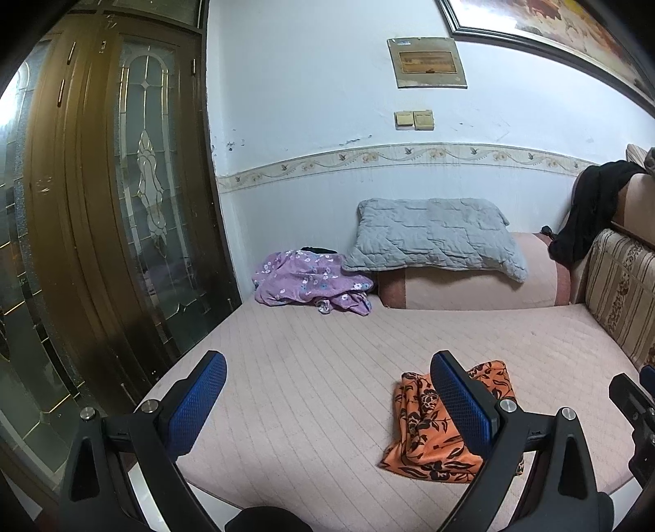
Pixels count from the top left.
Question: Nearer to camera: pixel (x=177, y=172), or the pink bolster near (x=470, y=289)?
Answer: pink bolster near (x=470, y=289)

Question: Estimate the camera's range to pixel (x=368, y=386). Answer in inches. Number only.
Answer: 21.1

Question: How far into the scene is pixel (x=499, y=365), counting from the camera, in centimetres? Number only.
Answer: 44.1

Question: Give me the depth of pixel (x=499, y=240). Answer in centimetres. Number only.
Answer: 69.0

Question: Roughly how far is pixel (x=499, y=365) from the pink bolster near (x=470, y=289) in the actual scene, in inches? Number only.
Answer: 15.4

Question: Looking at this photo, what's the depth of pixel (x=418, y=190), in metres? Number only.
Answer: 1.012

